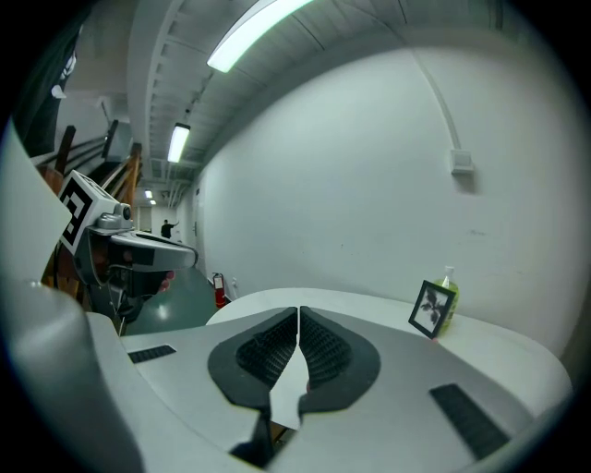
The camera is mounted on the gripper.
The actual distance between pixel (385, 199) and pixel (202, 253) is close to 304.7 cm.
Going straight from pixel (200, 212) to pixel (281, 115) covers 241.3 cm.
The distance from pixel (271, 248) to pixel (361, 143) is 87.7 cm.
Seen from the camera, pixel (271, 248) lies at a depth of 103.8 cm.
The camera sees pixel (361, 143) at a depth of 58.6 cm.
